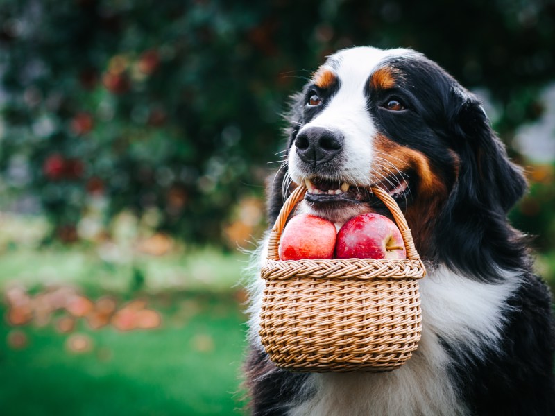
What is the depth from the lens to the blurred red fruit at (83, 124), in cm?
609.8
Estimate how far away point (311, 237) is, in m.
2.205
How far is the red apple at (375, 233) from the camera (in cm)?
219.7
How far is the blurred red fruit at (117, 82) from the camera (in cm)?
573.0
